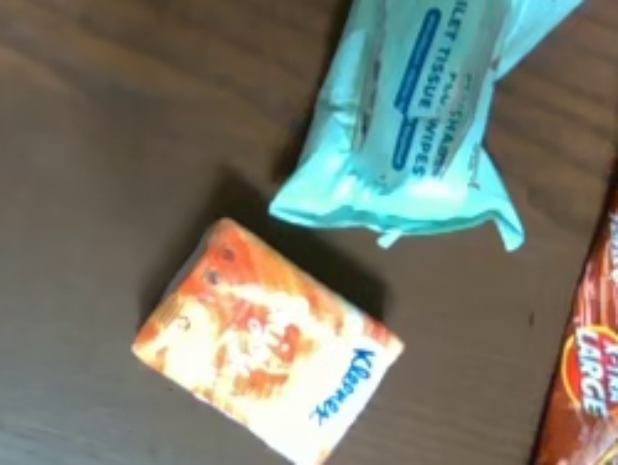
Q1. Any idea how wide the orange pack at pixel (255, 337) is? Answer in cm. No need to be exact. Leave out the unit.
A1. 5

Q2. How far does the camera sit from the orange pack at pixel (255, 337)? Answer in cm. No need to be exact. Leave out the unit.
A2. 26

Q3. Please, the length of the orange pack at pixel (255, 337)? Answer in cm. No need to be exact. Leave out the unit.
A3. 7

